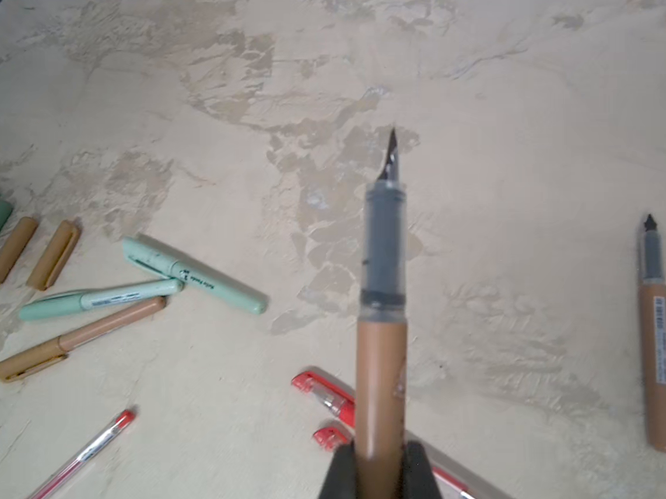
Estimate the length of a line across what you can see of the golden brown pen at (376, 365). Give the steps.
True size ≈ 1.0 cm
Endpoints: (357, 365), (405, 366)
Size in the image = √((405 - 357)² + (366 - 365)²) = 48 px
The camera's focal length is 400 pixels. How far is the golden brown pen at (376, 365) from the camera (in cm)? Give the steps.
Depth = focal length · true size / size in the image = 400 · 1.0 / 48 = 8.3 cm
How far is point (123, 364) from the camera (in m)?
0.284
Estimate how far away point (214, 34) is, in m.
0.409
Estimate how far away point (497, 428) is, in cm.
21.7
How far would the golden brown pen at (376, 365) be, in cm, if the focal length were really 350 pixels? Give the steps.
Depth = focal length · true size / size in the image = 350 · 1.0 / 48 = 7.3 cm
